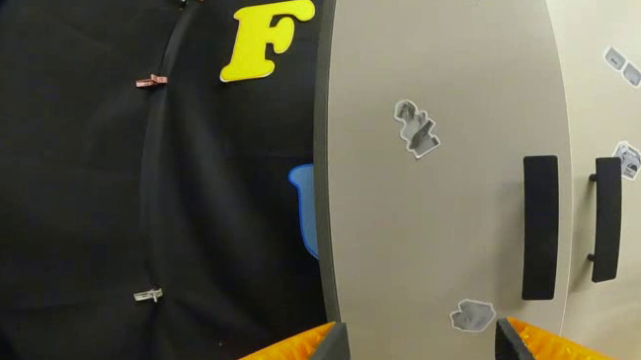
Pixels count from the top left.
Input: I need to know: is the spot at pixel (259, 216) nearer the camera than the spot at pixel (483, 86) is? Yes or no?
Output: no
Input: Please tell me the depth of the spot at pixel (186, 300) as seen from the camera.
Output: approximately 87.7 cm
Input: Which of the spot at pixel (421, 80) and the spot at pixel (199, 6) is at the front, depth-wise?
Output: the spot at pixel (421, 80)
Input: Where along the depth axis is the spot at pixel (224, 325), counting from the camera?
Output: approximately 87.7 cm
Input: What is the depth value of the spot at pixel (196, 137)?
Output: approximately 90.7 cm
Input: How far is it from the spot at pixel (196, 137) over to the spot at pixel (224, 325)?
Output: approximately 64.6 cm
